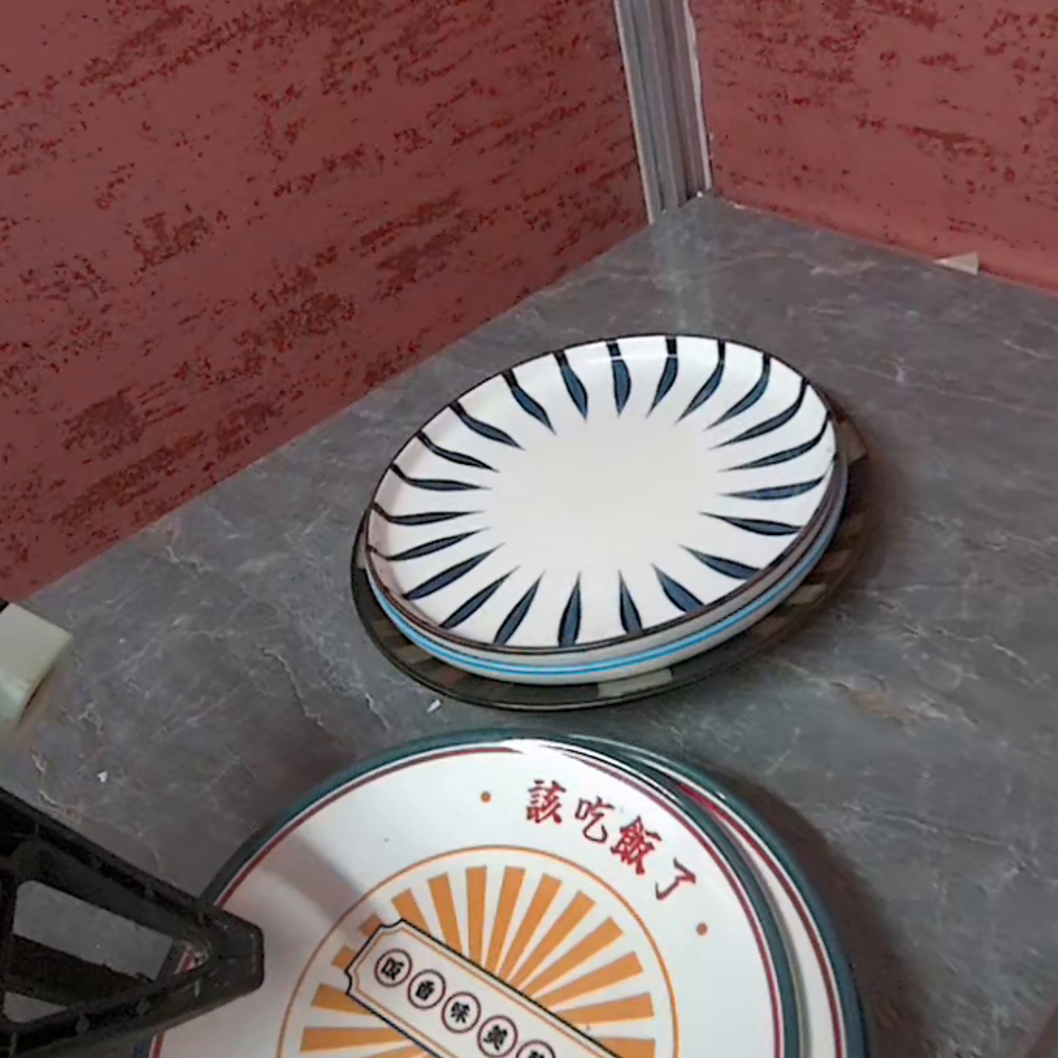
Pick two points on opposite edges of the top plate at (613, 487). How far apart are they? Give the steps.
Physical size ≈ 20.4 cm
Opposite edges: (367, 557), (834, 428)
Apparent size = sqrt((834 - 367)^2 + (557 - 428)^2) = 484 px
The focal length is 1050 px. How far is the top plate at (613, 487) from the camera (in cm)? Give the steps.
Distance = focal length * physical size / apparent size = 1050 * 20.4 / 484 = 44.3 cm
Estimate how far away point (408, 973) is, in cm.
31.5
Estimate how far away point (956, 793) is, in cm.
34.0
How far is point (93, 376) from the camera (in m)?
0.581
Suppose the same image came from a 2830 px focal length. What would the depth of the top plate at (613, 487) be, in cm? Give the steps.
Distance = focal length * physical size / apparent size = 2830 * 20.4 / 484 = 119.3 cm
